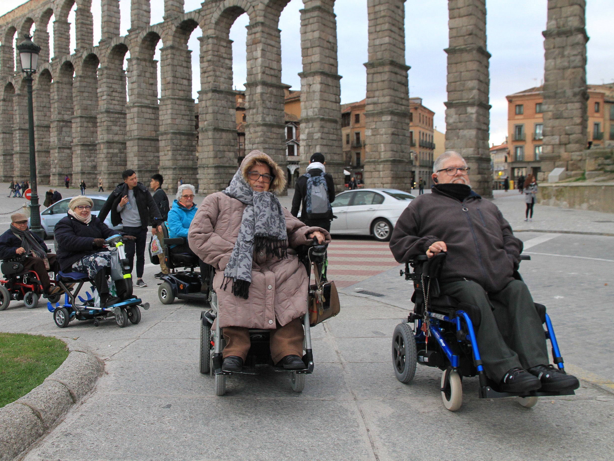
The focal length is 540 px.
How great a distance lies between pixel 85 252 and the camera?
581 centimetres

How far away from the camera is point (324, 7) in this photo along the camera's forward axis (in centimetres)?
2812

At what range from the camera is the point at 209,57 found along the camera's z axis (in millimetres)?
33898

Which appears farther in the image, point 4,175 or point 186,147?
point 4,175

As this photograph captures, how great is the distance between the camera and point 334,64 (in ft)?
95.1

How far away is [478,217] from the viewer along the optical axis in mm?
3644

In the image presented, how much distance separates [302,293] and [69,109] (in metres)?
52.4

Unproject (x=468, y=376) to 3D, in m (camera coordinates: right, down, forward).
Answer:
(0.98, 0.89, 3.33)

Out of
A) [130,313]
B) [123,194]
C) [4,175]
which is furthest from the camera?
[4,175]

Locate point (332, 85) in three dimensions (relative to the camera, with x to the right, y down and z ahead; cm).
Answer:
(137, -773, 2889)

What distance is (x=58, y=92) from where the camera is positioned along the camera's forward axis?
4885cm

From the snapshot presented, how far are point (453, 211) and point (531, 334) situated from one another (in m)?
0.93

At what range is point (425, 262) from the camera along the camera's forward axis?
3.39 metres

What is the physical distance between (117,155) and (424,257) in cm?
4383

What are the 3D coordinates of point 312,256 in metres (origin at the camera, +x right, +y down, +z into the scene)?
(0.04, 0.17, 3.59)

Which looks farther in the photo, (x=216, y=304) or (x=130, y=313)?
(x=130, y=313)

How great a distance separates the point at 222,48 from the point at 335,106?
32.5 ft

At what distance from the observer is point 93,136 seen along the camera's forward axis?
154ft

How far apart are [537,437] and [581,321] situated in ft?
10.1

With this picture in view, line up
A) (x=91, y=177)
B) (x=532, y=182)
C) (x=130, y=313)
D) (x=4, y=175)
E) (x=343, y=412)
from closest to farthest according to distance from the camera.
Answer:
1. (x=343, y=412)
2. (x=130, y=313)
3. (x=532, y=182)
4. (x=91, y=177)
5. (x=4, y=175)

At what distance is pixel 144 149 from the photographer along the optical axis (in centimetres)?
3991

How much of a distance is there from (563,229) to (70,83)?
155ft

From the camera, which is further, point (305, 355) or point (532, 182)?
point (532, 182)
